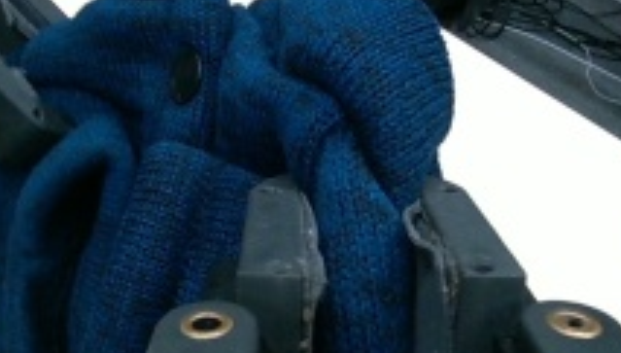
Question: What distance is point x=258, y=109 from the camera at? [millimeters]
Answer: Around 114 mm.

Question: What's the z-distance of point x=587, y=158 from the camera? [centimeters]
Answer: Its depth is about 41.9 cm.

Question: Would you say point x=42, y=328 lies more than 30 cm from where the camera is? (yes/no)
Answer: no

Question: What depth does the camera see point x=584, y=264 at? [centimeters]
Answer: About 34.4 cm.

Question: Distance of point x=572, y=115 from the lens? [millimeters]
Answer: The depth is 454 mm.

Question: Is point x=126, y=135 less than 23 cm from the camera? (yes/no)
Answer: yes

